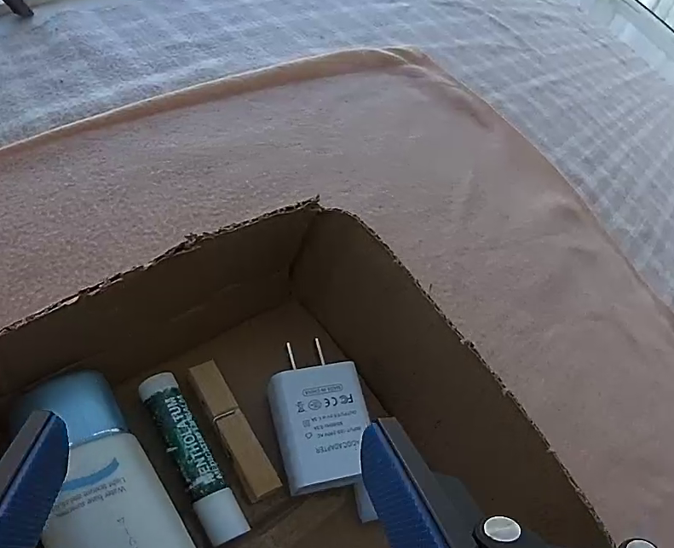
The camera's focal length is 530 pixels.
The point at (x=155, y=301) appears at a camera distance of 187 mm.
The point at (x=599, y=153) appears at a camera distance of 490 mm.
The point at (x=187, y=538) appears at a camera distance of 153 mm.
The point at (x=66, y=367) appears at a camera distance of 174 mm.
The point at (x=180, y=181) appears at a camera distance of 283 mm.
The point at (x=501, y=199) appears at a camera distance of 370 mm.
